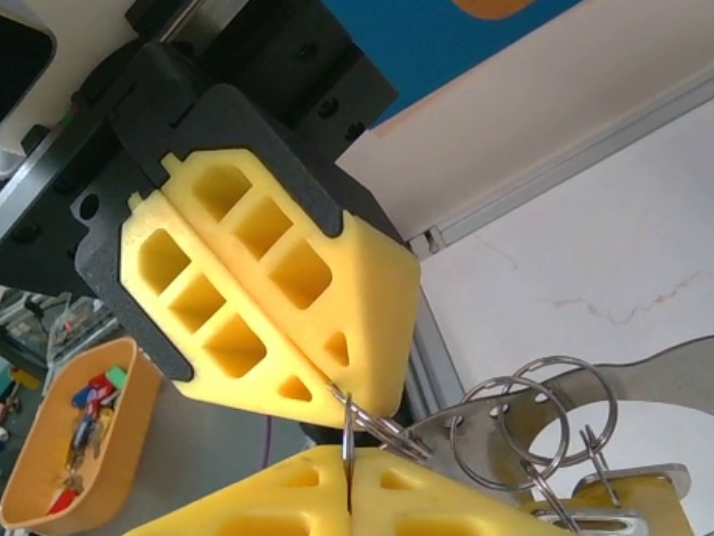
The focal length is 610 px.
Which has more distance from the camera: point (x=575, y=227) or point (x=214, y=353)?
point (x=575, y=227)
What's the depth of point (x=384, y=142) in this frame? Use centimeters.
73.5
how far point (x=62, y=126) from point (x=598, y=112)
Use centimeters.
75.8
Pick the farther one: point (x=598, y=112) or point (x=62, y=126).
point (x=598, y=112)
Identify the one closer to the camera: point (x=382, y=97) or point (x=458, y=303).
point (x=382, y=97)
